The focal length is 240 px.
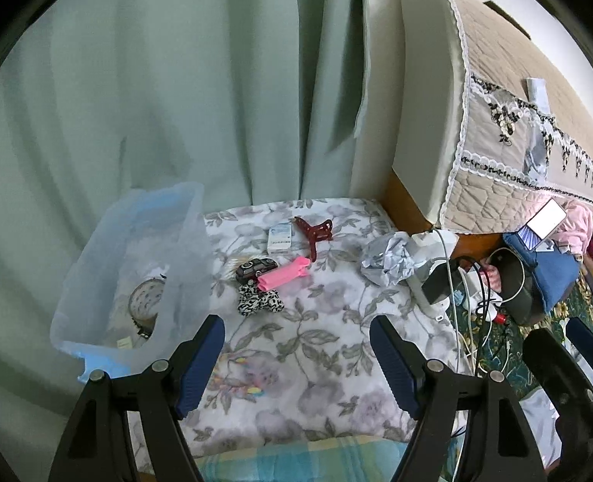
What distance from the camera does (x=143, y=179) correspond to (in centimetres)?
45.3

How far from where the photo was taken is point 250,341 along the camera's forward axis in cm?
33.3

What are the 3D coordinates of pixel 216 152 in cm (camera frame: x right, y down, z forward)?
(-16.5, -18.5, 44.5)

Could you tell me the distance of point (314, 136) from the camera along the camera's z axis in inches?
17.10

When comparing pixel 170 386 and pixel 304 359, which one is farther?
pixel 304 359

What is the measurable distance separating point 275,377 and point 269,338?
0.064m

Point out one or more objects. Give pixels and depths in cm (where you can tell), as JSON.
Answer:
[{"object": "floral blanket", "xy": [316, 350], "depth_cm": 32.0}, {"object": "clear container", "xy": [105, 261]}]

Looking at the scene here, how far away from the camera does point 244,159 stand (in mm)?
483

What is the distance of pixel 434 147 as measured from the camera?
333mm

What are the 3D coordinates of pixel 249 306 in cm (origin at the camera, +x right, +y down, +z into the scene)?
(-6.6, 9.1, 32.0)

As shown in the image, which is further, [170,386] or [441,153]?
[441,153]

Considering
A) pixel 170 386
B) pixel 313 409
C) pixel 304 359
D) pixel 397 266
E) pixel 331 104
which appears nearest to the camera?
pixel 170 386

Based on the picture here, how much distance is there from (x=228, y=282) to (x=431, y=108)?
1.575 feet

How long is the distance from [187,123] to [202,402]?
1.540ft

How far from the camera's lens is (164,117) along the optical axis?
341mm

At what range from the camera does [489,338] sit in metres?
0.356

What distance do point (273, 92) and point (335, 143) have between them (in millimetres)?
173

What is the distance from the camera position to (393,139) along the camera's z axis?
0.458m
